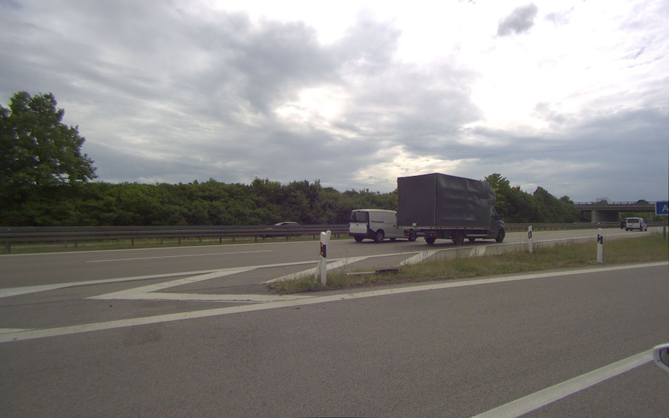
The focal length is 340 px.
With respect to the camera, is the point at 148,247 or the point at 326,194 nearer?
the point at 148,247

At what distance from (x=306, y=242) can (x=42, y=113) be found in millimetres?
32007

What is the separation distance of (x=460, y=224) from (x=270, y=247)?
959 centimetres

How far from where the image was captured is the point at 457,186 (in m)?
17.2

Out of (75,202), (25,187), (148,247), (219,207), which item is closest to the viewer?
(148,247)

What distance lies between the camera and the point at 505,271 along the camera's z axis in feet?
27.9

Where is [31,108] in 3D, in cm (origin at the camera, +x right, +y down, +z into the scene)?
(-2739, -884, 3074)

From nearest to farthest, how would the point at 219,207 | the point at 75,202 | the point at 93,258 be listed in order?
the point at 93,258 < the point at 75,202 < the point at 219,207

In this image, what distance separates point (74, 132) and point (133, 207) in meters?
9.39

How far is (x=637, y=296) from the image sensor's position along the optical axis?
20.8ft

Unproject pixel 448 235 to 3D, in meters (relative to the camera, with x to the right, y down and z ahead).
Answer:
(5.93, 1.25, 18.26)

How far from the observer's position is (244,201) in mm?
39836

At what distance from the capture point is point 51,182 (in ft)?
93.0

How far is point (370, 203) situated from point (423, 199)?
2.53m

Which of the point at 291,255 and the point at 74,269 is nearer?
the point at 74,269

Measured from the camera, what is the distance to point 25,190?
27576 millimetres

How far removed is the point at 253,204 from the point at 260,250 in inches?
1121

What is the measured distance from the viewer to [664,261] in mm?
10779

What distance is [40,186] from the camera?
29.4 m

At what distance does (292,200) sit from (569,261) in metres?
37.9

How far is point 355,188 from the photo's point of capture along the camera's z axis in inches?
3006

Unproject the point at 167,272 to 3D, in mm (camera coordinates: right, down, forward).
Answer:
(-3968, 1359, 8001)

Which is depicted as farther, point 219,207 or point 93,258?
point 219,207
